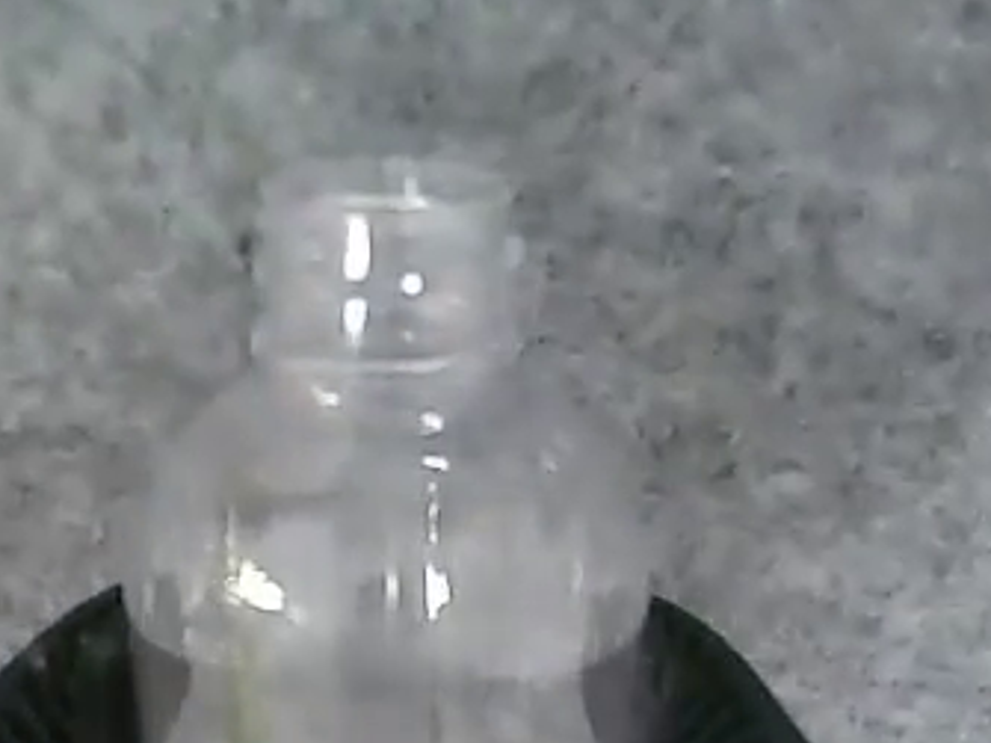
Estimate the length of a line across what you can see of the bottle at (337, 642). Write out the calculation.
Actual span ~ 4.7 cm
Opposite edges: (134, 642), (634, 642)
Span in pixels = 634 - 134 = 500 px
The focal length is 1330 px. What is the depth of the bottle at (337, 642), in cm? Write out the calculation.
Depth = focal length * actual span / span in pixels = 1330 * 4.7 / 500 = 12.5 cm
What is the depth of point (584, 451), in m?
0.124
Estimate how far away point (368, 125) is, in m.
0.116
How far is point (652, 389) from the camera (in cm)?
12.6
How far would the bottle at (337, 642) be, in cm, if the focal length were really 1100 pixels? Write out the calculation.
Depth = focal length * actual span / span in pixels = 1100 * 4.7 / 500 = 10.3 cm
